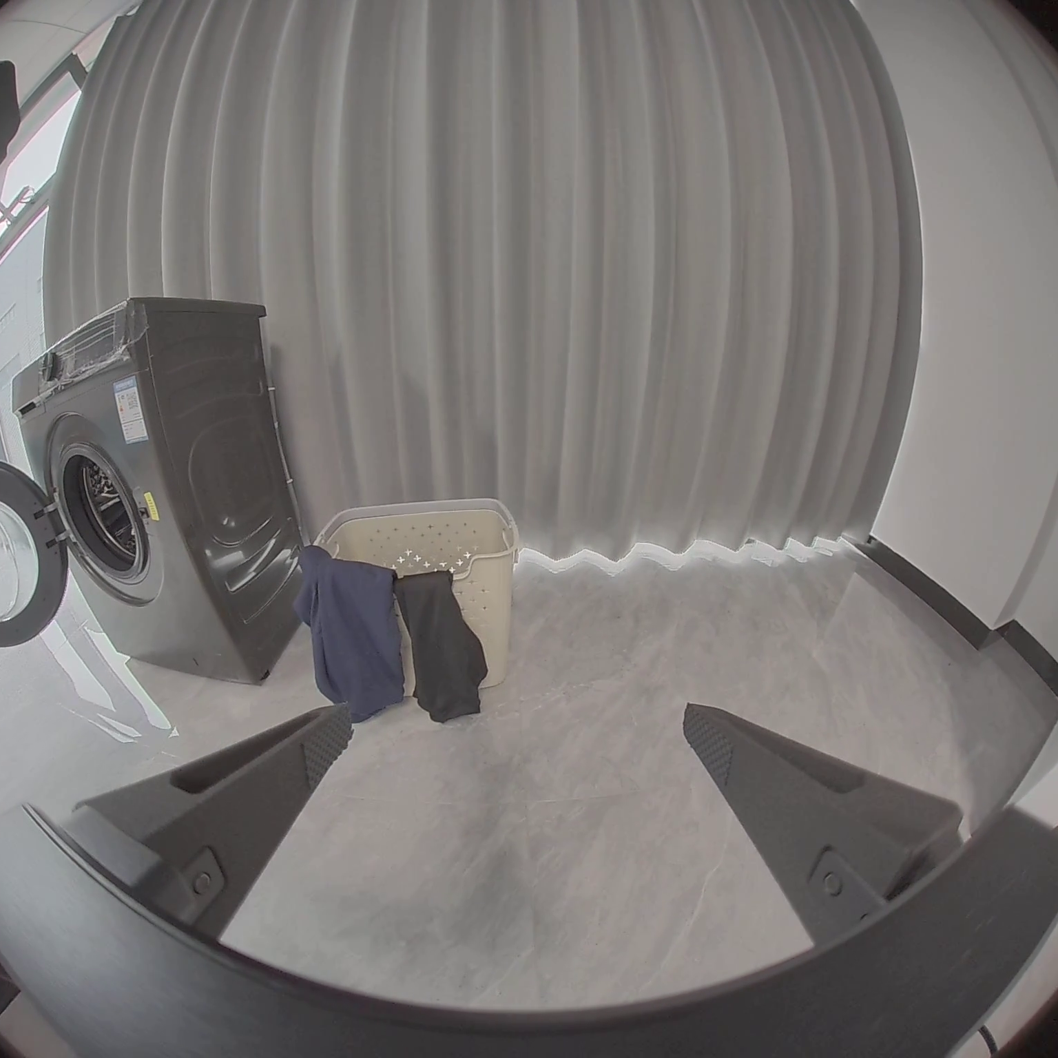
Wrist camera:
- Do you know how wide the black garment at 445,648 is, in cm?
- 11.5 cm.
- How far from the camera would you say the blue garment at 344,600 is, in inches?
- 21.3 in.
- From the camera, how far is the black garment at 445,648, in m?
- 0.589 m.
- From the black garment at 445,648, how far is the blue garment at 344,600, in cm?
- 18.7 cm.
